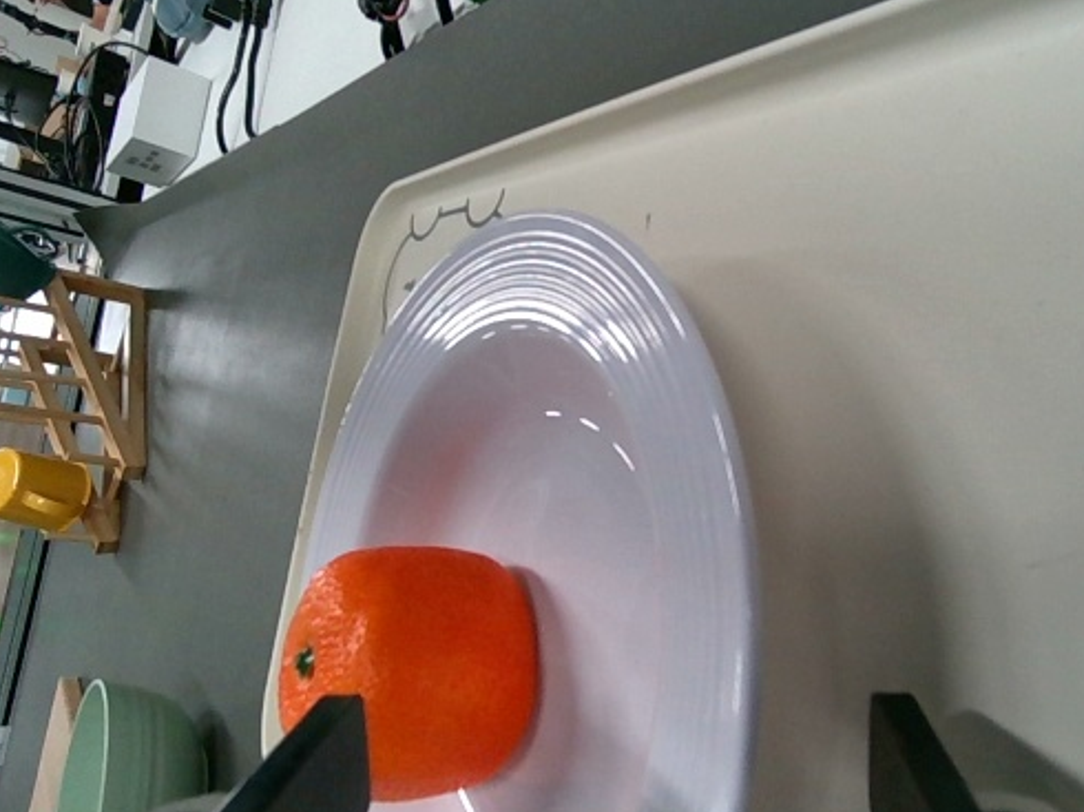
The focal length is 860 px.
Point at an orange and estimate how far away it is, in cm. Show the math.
Position in the image: (412, 667)
Edges: (279, 678), (542, 669)
Span in pixels = √((542 - 279)² + (678 - 669)²) = 263 px
Actual span ≈ 7.0 cm
Distance from the camera = focal length × actual span / span in pixels = 860 × 7.0 / 263 = 22.9 cm
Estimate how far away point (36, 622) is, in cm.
121.1
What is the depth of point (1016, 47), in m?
0.17
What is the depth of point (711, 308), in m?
0.22
